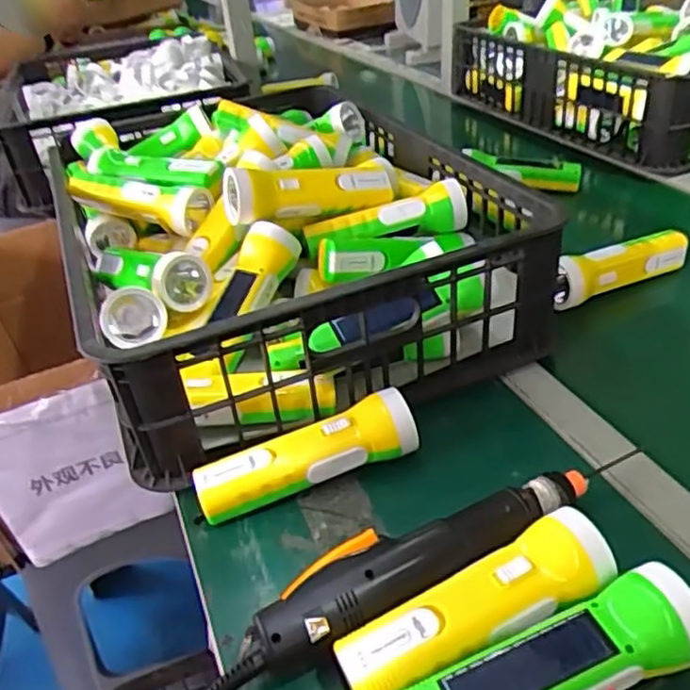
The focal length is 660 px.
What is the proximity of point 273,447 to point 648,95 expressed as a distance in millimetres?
756

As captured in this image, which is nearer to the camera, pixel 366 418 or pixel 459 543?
pixel 459 543

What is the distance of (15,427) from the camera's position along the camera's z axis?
68.3cm

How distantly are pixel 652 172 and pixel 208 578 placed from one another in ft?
2.759

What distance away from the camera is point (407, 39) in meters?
1.728

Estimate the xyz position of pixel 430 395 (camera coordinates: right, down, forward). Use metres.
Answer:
(0.076, 0.045, 0.586)

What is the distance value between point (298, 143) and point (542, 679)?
60.2cm

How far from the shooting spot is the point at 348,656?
36.8 centimetres

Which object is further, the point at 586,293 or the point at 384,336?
the point at 586,293

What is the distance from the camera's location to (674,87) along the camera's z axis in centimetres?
88.5

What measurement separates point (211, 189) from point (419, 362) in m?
0.285

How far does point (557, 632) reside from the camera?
0.364 m

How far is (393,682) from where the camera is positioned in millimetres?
354

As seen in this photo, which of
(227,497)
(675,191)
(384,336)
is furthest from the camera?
(675,191)

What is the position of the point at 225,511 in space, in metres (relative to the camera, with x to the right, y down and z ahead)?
(-0.087, 0.121, 0.481)

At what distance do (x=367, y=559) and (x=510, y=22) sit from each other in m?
1.121

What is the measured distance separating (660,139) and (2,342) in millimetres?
1025

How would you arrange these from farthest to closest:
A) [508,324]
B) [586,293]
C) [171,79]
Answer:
[171,79] > [586,293] > [508,324]

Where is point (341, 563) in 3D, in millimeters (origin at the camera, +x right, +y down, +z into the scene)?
(-2, 134, 407)

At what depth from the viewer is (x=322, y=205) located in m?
0.661

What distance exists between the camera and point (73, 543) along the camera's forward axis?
78.3cm

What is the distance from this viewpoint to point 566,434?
1.786 ft

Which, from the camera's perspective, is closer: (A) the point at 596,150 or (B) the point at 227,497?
(B) the point at 227,497
